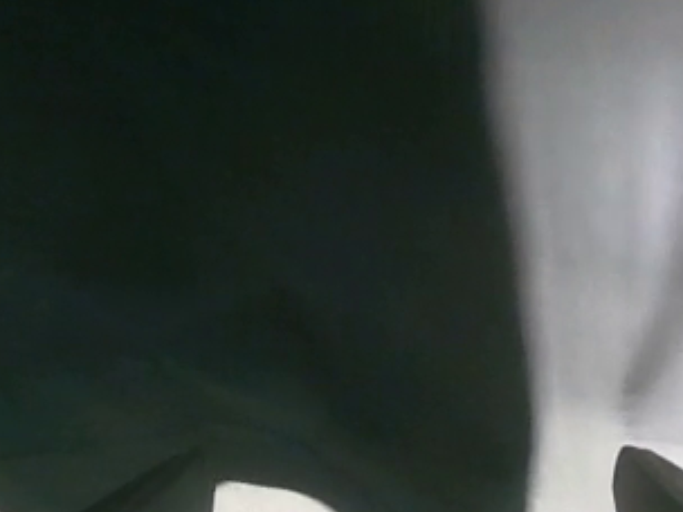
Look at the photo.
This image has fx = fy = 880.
[INFO] pixel (x=329, y=158) camera depth: 12 cm
[INFO] nearest to cam (pixel (x=239, y=236)|pixel (x=167, y=28)): pixel (x=167, y=28)
[INFO] measured distance pixel (x=30, y=95) to pixel (x=486, y=299): 7 cm
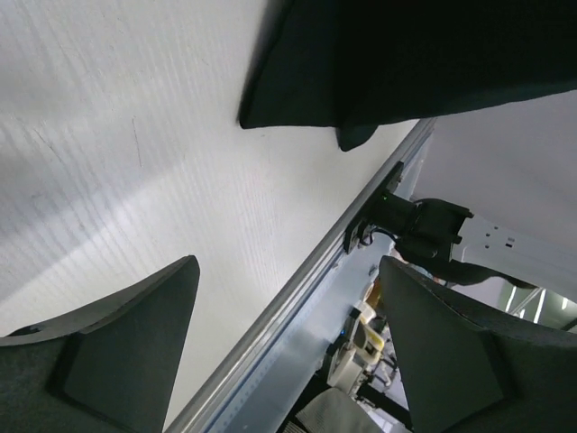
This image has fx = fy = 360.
[INFO] pixel (x=40, y=232) camera depth: 14 cm
[INFO] nearest to cam (pixel (x=140, y=41)|pixel (x=376, y=342)): pixel (x=140, y=41)
[INFO] measured distance pixel (x=511, y=381) to pixel (x=229, y=413): 47 cm
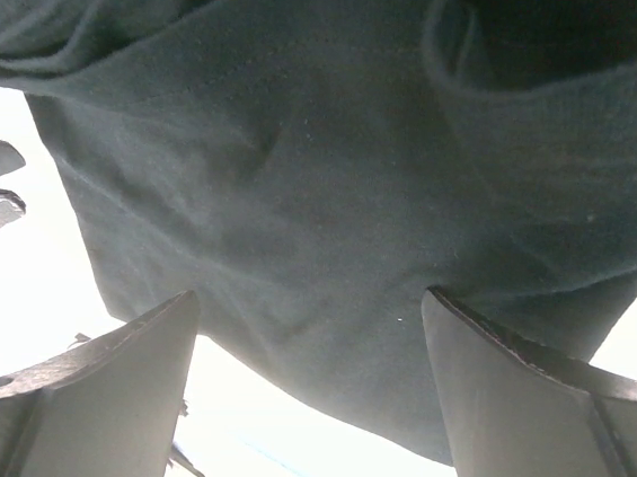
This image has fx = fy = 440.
[INFO] pixel (x=330, y=289) camera depth: 18 cm
[INFO] nearest to cam (pixel (x=383, y=217)|pixel (x=352, y=344)): pixel (x=383, y=217)
[INFO] measured distance pixel (x=223, y=49) to pixel (x=352, y=344): 13 cm
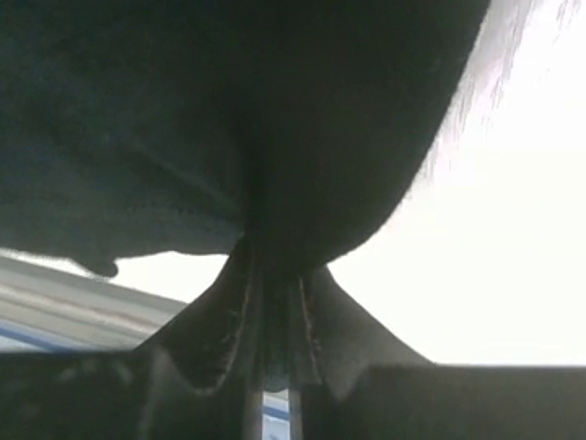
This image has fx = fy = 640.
[INFO] pixel (x=467, y=222) camera depth: 14 cm
[INFO] nearest to cam (pixel (x=451, y=431)|pixel (x=407, y=167)): pixel (x=451, y=431)
[INFO] measured distance pixel (x=188, y=300) to pixel (x=298, y=341): 16 cm
